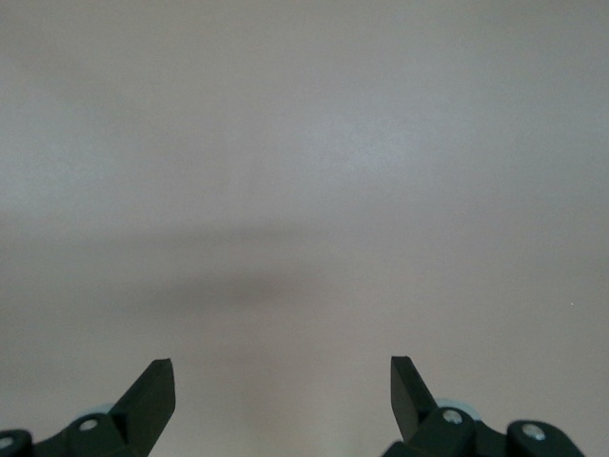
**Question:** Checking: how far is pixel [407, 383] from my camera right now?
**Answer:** 12 cm

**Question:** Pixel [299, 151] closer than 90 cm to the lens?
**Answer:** Yes

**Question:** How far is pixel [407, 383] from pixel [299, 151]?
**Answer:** 50 cm

